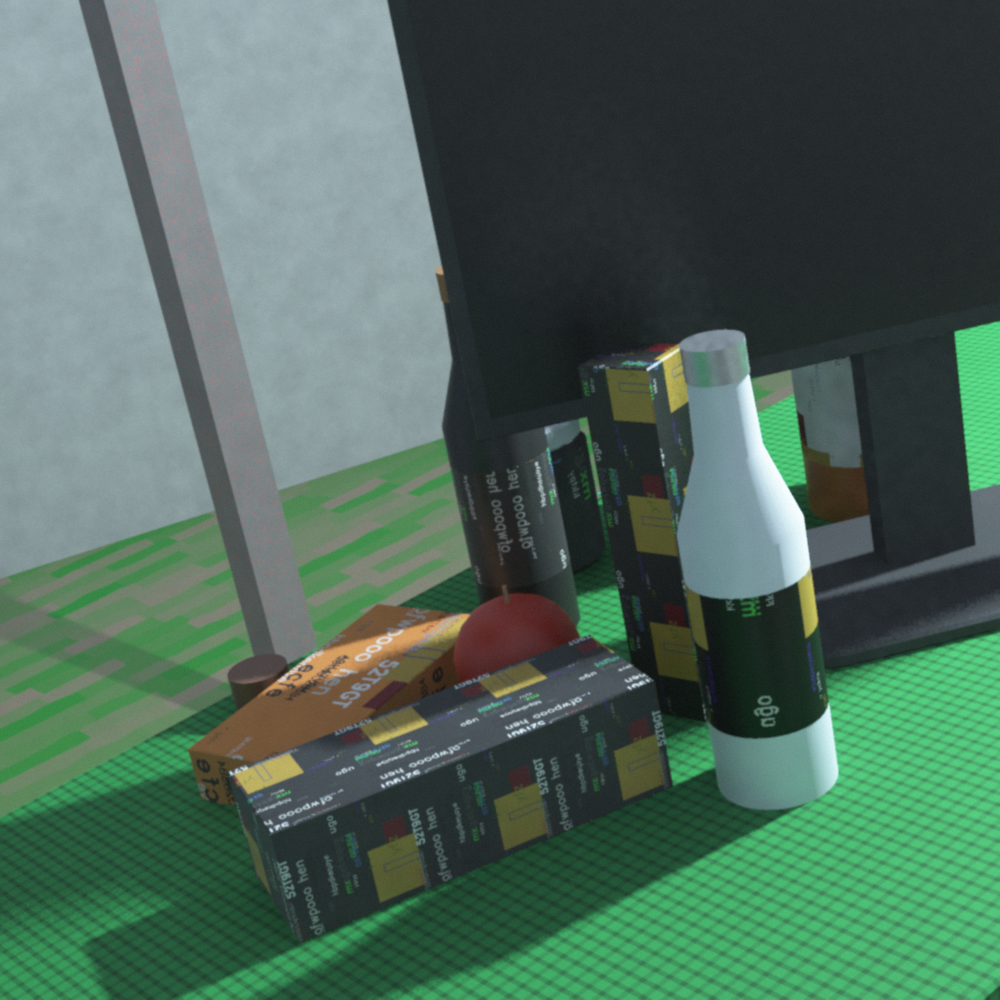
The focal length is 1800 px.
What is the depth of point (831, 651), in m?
0.99
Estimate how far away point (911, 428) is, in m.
1.05
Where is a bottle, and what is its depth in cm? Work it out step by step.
Pixel: (750, 594)
Edge pixels: (712, 331), (780, 808)
Size in the image = sqrt((780 - 712)**2 + (808 - 331)**2) = 482 px
Actual size ~ 23.6 cm
Distance from the camera = focal length * actual size / size in the image = 1800 * 23.6 / 482 = 88.1 cm
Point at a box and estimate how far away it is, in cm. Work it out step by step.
Pixel: (647, 507)
Edge pixels: (626, 342), (693, 719)
Size in the image = sqrt((693 - 626)**2 + (719 - 342)**2) = 383 px
Actual size ~ 20.7 cm
Distance from the camera = focal length * actual size / size in the image = 1800 * 20.7 / 383 = 97.3 cm
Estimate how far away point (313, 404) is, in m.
3.87
